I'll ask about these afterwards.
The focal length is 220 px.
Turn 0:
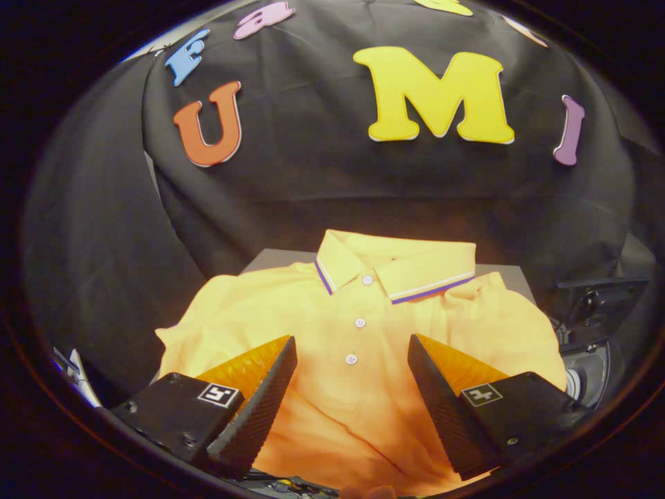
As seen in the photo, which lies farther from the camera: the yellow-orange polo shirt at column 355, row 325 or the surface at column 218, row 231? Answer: The more distant is the surface at column 218, row 231.
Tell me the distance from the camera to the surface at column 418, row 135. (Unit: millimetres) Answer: Approximately 426 mm.
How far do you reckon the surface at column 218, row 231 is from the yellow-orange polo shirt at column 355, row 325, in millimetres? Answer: Close to 823 mm.
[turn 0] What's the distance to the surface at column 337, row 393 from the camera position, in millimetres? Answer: About 124 mm from the camera.
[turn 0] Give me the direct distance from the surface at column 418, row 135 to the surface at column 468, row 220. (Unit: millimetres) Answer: Somewhere around 308 mm.
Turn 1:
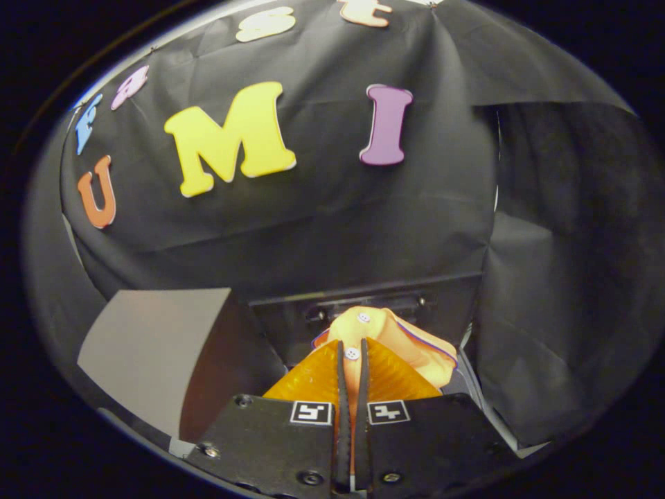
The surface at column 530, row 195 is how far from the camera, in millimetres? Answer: Close to 411 mm.
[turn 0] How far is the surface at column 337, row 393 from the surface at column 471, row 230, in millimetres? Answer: Roughly 625 mm.
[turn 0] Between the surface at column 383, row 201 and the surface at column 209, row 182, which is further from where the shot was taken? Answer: The surface at column 209, row 182 sits farther back.
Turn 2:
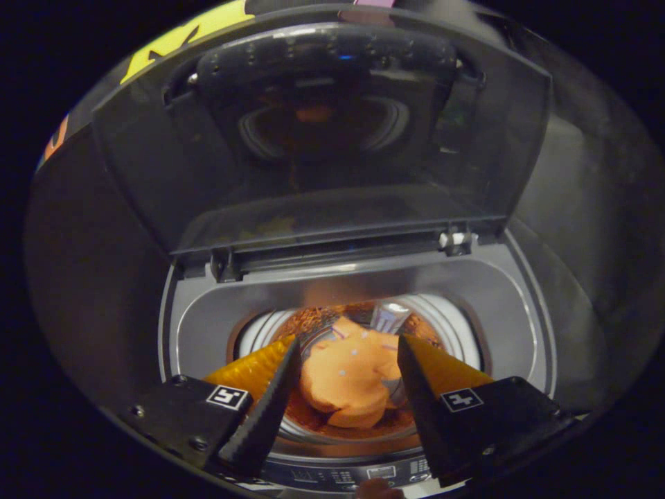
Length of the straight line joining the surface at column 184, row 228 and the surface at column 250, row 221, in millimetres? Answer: I get 80 mm.
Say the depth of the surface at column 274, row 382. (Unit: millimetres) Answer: Approximately 89 mm.
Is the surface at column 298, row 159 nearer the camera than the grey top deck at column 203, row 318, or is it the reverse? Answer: The closer one is the surface at column 298, row 159.
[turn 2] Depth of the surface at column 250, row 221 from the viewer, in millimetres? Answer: Around 203 mm.
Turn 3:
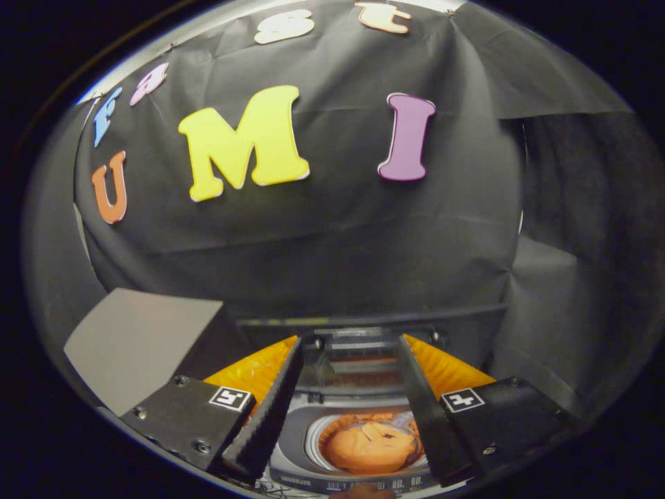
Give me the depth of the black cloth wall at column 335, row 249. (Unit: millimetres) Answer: Maybe 653 mm.
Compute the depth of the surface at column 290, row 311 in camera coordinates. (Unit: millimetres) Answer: The surface at column 290, row 311 sits about 782 mm away.
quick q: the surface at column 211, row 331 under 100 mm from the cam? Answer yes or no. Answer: No.
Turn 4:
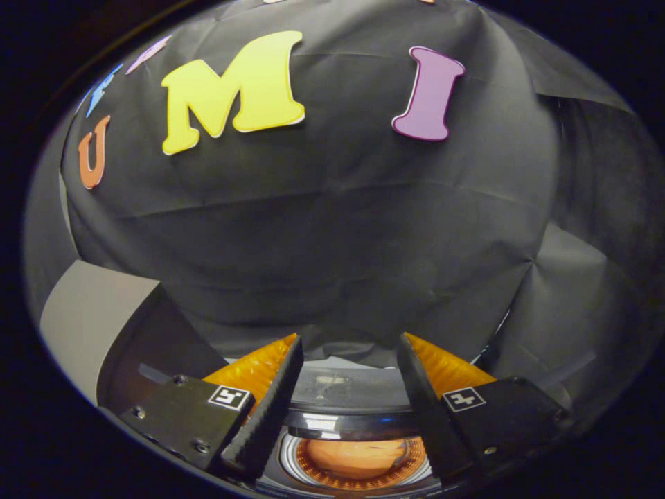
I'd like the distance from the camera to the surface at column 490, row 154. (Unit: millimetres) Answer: The depth is 356 mm.
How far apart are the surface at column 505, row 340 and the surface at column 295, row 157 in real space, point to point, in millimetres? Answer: The distance is about 796 mm.
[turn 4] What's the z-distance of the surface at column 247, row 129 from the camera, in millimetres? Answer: About 378 mm.
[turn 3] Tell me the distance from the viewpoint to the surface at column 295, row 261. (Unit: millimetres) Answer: Approximately 672 mm.
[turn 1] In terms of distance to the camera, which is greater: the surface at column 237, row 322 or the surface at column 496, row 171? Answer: The more distant is the surface at column 496, row 171.
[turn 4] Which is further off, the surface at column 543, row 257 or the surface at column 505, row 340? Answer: Probably the surface at column 505, row 340.
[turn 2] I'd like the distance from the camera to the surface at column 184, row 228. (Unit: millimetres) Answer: That's 198 mm.
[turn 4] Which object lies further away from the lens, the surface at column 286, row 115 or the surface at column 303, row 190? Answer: The surface at column 303, row 190, by depth.
